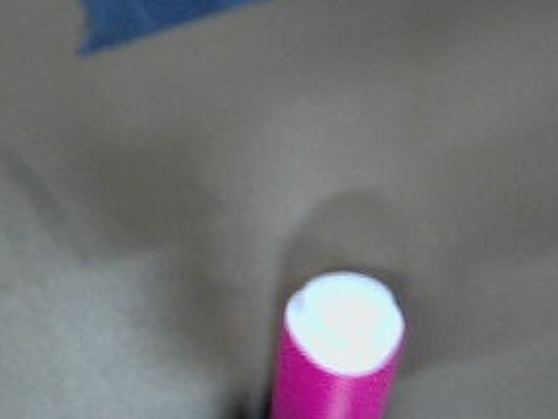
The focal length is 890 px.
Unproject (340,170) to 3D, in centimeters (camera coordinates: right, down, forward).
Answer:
(0.7, -0.5, 10.9)

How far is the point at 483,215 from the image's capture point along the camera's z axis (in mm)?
116

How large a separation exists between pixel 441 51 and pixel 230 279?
0.135ft

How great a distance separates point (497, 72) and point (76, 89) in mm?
47

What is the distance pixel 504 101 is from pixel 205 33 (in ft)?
0.117

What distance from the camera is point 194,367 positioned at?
13.0cm

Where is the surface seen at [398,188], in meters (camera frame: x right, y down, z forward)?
(0.015, -0.003, 0.112)

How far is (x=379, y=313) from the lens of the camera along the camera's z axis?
0.115m

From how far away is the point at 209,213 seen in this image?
11.2cm

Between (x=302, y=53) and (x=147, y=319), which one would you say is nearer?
(x=302, y=53)

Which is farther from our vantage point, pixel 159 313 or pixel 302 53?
pixel 159 313

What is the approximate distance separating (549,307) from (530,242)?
0.044ft

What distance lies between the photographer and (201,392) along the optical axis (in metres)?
0.134

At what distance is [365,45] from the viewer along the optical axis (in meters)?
0.099

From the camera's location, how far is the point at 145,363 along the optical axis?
129 millimetres

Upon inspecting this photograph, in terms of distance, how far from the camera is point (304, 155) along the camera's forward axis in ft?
0.353

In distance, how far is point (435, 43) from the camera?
9.9cm

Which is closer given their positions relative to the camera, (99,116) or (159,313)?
(99,116)

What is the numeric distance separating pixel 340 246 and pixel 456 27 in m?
0.033

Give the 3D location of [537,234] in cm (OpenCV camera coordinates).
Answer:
(3.4, 0.3, 11.8)

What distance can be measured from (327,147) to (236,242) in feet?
0.060
